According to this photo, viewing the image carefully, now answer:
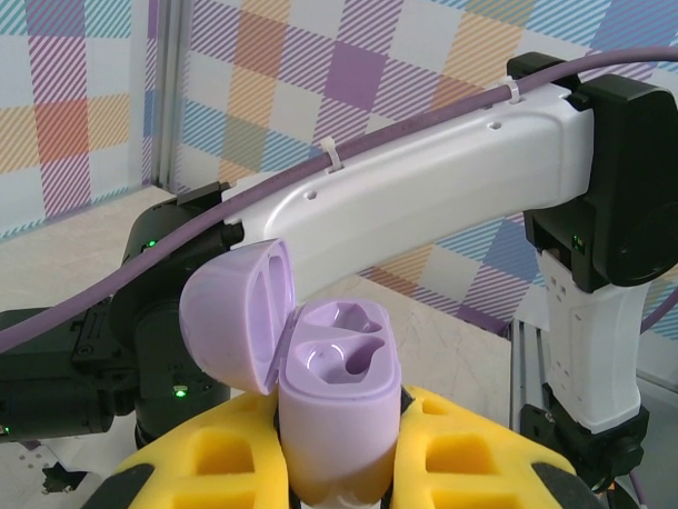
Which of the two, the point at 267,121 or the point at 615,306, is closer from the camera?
the point at 615,306

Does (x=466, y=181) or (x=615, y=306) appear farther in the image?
(x=615, y=306)

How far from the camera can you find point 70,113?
65.2 centimetres

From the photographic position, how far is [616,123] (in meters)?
0.192

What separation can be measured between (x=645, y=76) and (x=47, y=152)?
2.770 feet

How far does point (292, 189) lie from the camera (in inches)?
7.96

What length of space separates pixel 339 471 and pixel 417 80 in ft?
2.265

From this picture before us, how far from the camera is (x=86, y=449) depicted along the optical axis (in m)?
0.290

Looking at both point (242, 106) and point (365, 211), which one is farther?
point (242, 106)

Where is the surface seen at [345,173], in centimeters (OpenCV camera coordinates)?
(0.3, -3.7, 20.3)

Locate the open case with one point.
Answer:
[336,385]

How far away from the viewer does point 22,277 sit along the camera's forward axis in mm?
545

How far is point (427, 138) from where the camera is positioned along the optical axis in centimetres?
20.6

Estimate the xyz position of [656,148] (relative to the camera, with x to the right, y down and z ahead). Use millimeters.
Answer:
(147, -49, 200)

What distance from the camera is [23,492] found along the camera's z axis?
1.136ft

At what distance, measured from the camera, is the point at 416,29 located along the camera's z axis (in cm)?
64.6

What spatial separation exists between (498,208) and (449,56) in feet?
1.679

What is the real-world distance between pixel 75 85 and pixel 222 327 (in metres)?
0.736
